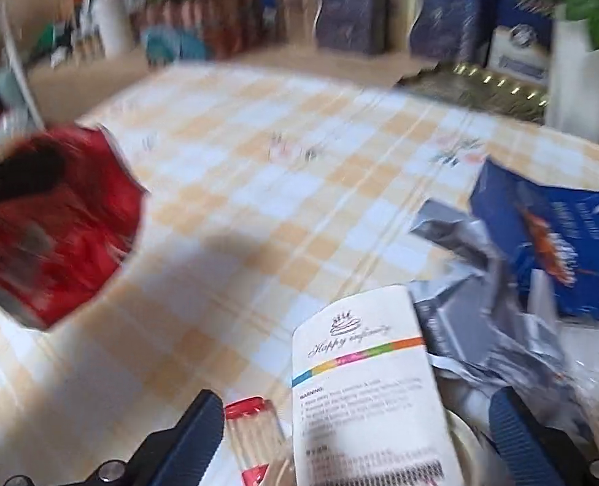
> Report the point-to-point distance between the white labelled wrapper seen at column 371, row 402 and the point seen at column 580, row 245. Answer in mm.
204
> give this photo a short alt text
gripper over packaging on a checkered tablecloth
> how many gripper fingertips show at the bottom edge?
two
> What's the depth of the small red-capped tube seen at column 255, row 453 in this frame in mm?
169
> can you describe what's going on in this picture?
a table with a checkered, flower-dotted cloth is cluttered with packaging, including a white labelled card, a crumpled silvery wrapper and a blue packet. a blurry red shiny object is at the left, and two dark gripper tips poke in from the bottom. more items are out of focus in the background.
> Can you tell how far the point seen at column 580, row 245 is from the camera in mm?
218
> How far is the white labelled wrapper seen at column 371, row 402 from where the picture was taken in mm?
133
